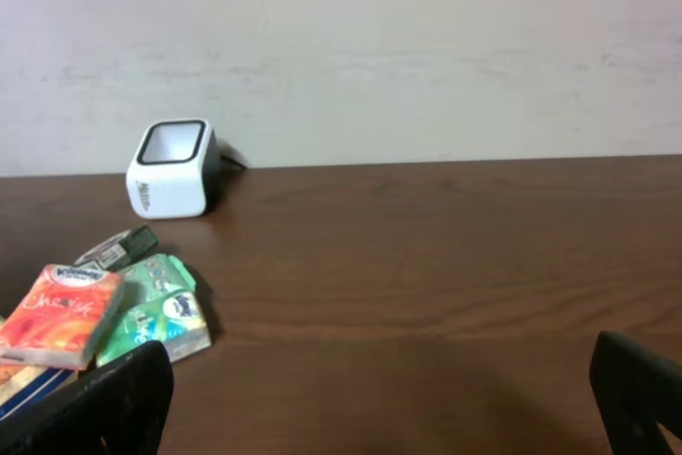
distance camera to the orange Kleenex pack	26.4 centimetres
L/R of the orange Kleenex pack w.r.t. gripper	Left
